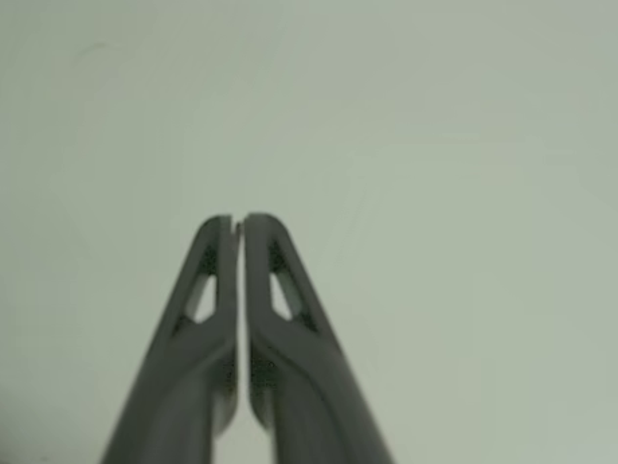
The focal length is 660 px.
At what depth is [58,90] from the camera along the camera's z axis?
0.58 metres

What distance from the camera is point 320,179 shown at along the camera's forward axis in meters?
0.67

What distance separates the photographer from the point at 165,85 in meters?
0.59

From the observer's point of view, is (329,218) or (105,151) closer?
(105,151)

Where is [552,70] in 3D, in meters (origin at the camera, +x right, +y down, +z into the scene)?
(0.224, -0.150, 0.627)

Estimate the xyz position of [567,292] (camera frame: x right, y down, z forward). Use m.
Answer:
(0.284, 0.065, 0.775)

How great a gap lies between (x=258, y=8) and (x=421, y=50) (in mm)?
153

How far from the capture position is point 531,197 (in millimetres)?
703

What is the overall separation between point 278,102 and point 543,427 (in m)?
0.56

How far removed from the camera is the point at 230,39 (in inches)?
22.76

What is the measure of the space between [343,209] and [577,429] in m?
0.46

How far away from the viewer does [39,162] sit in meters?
0.62

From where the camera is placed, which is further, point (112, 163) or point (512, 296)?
point (512, 296)

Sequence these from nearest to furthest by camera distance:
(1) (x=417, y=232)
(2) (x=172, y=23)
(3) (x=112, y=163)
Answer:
1. (2) (x=172, y=23)
2. (3) (x=112, y=163)
3. (1) (x=417, y=232)

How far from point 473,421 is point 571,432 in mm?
130

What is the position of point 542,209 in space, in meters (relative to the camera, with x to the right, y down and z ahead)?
(0.238, -0.025, 0.711)

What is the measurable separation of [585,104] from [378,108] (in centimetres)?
19.6

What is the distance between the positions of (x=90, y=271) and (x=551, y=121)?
494 mm

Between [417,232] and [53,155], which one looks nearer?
[53,155]

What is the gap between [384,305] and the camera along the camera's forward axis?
0.76 m

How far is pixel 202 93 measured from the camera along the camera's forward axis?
60.3cm

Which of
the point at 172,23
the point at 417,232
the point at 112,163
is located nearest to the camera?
the point at 172,23

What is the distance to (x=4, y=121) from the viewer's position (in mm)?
596
